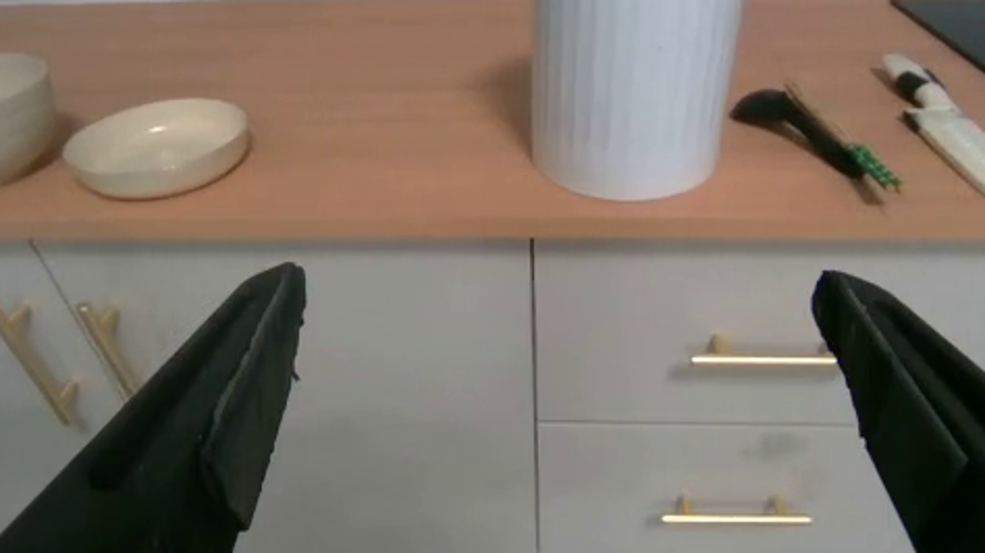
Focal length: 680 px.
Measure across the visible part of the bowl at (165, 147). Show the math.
Actual size ≈ 12.7 cm
Edge pixels: (70, 164), (248, 134)
Size in the image = √((248 − 70)² + (164 − 134)²) = 181 px
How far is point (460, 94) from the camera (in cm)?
60.4
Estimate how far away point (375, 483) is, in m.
0.68
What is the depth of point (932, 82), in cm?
56.6
